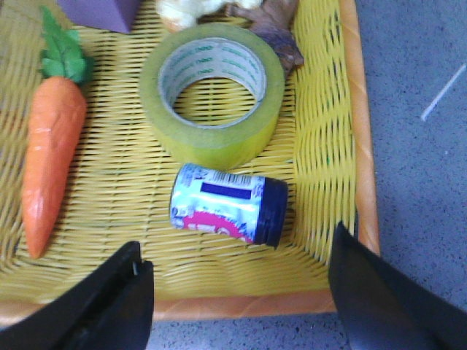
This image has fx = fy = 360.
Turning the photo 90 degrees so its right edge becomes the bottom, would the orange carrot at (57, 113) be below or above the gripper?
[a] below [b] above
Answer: [b]
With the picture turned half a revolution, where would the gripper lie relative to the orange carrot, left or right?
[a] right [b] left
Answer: [b]
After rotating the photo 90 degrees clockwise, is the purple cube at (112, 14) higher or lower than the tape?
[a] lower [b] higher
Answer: [b]
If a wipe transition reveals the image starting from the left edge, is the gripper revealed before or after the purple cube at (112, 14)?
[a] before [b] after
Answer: [b]
